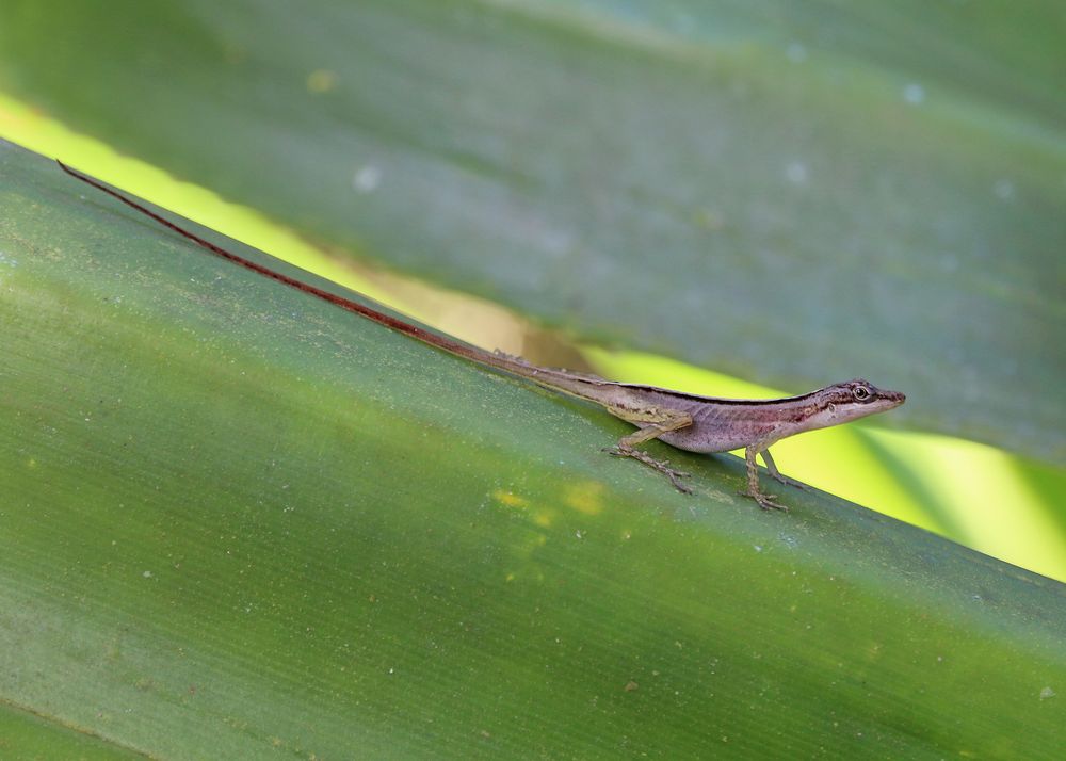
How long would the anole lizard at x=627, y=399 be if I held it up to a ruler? approximately 128 mm
